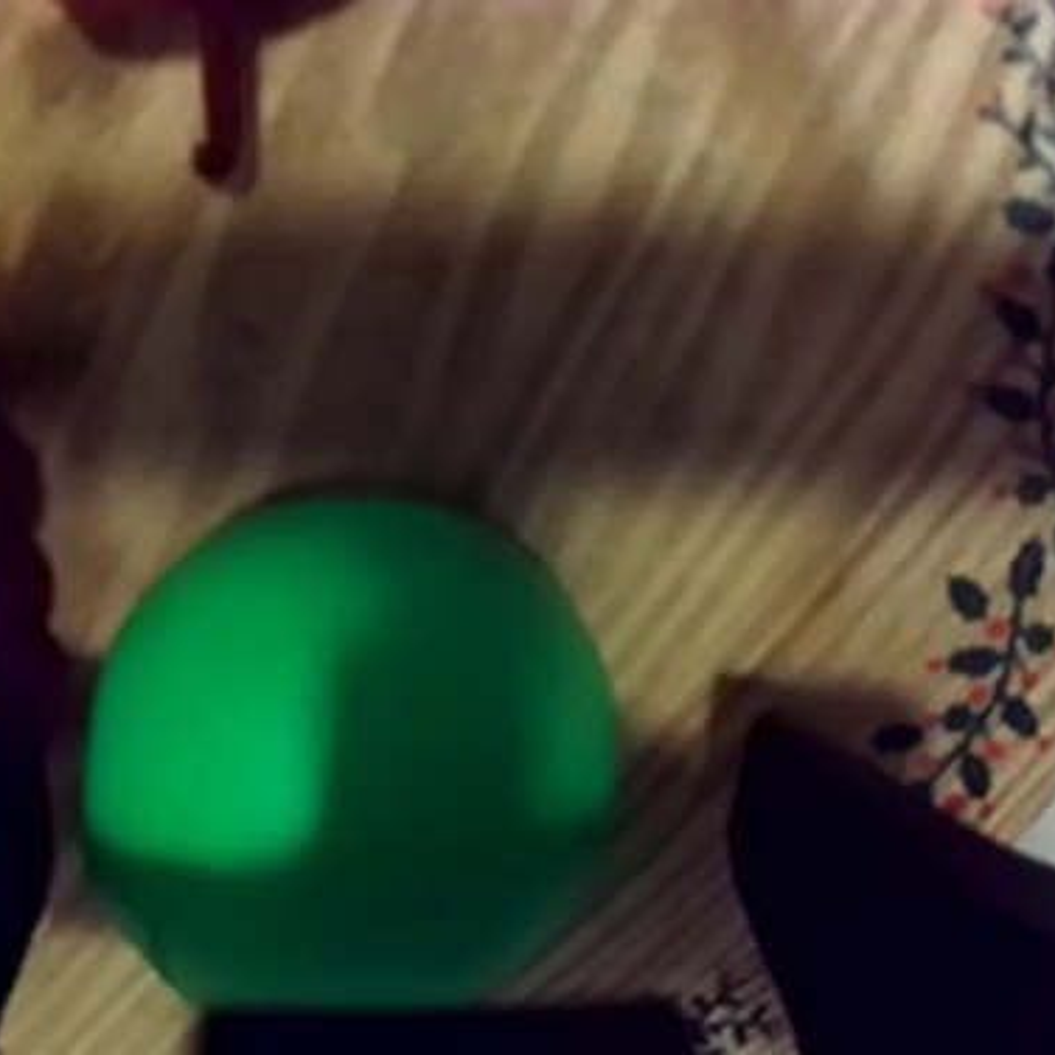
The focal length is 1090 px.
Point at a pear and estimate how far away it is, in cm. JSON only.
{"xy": [324, 646], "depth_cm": 11.0}
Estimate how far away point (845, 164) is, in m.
0.13
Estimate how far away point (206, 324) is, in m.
0.15
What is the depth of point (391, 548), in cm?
11.7
